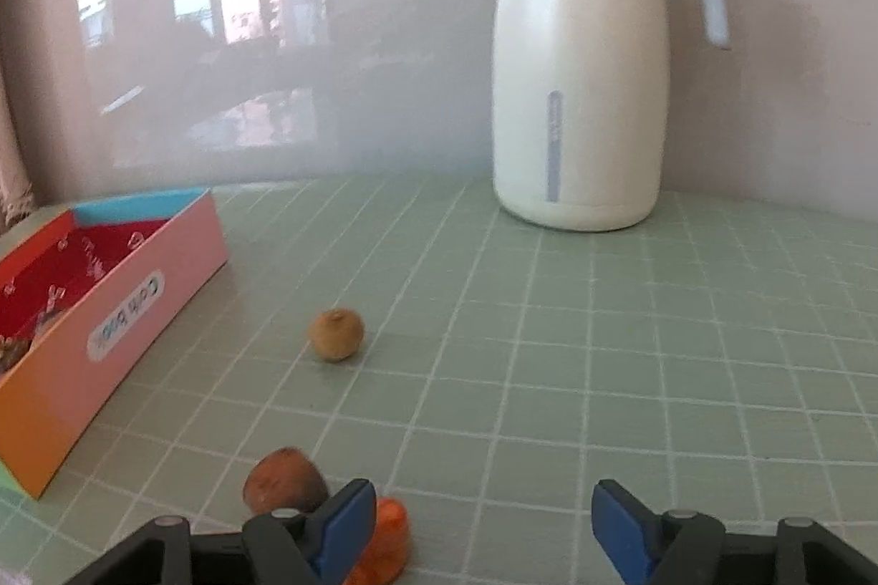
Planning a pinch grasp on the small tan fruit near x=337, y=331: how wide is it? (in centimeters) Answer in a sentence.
It measures about 2.8 cm.
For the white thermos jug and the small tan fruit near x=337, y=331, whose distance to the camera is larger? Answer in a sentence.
It's the white thermos jug.
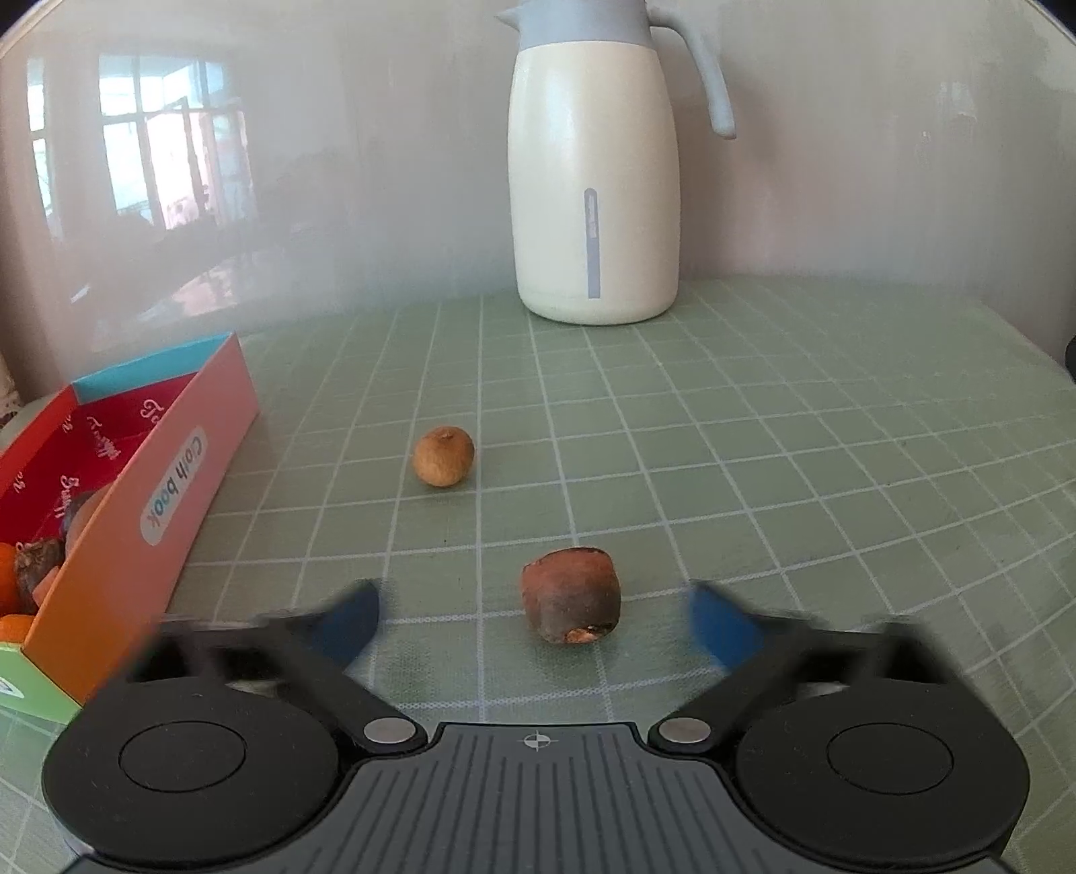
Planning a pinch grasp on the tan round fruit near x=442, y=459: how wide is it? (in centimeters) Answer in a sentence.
It measures about 2.6 cm.
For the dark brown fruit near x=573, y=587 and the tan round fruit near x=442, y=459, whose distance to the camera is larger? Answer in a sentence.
It's the tan round fruit.
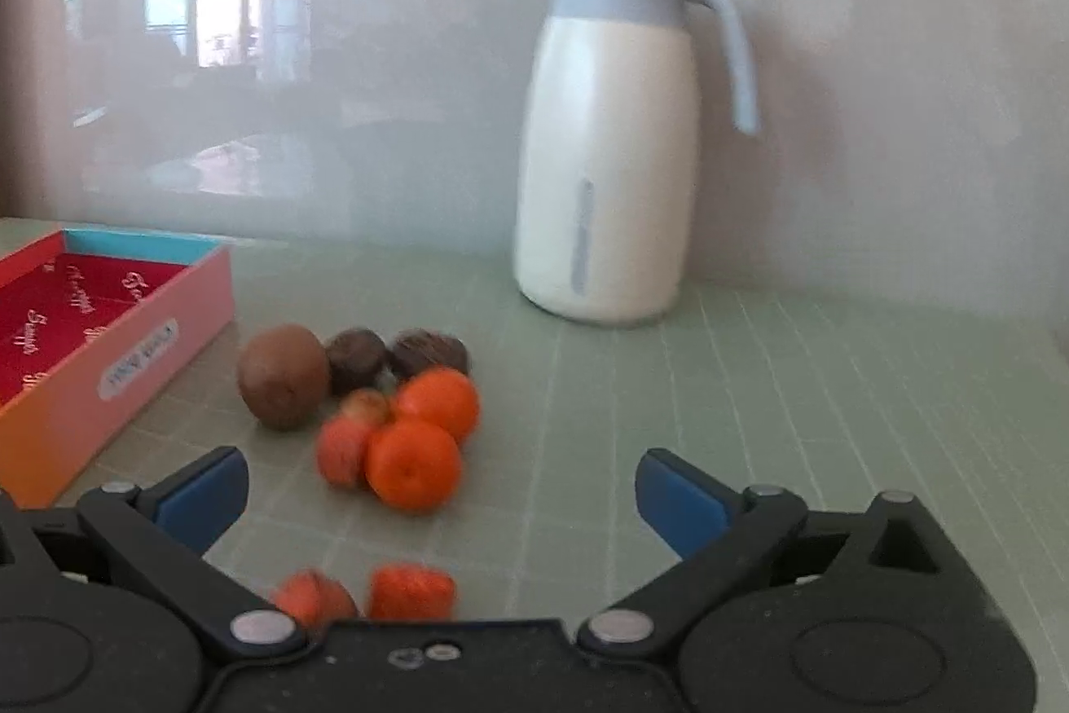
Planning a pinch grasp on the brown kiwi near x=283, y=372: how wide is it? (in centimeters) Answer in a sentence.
It measures about 4.9 cm.
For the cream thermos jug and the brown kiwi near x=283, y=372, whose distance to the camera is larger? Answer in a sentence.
It's the cream thermos jug.
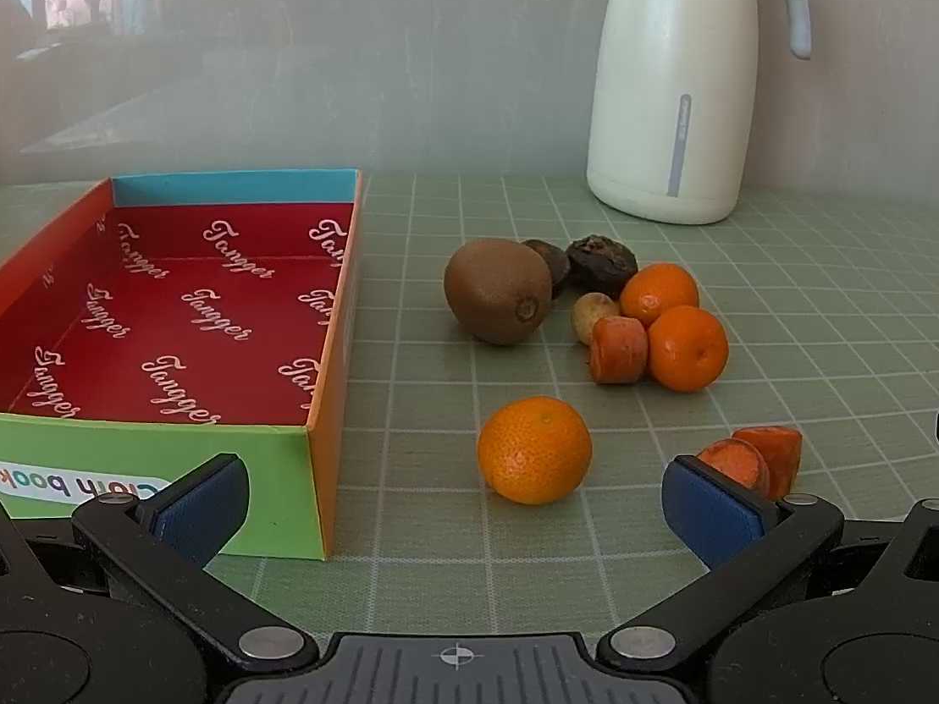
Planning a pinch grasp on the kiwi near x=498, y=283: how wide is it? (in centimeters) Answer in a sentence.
It measures about 5.1 cm.
